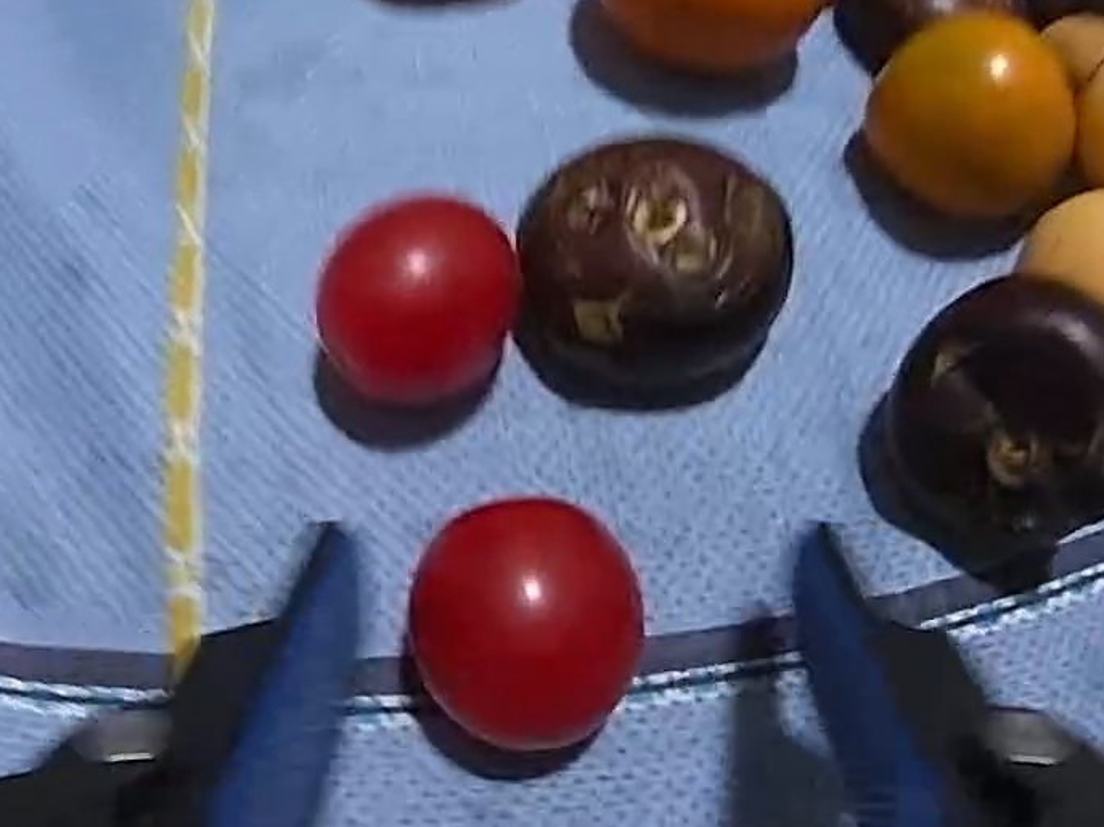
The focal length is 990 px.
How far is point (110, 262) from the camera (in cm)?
15.6
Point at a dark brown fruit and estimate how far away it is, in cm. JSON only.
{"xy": [653, 249], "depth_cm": 14.3}
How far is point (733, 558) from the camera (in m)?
0.14
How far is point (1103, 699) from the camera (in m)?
0.13
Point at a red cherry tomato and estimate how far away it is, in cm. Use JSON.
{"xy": [519, 604], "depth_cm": 11.1}
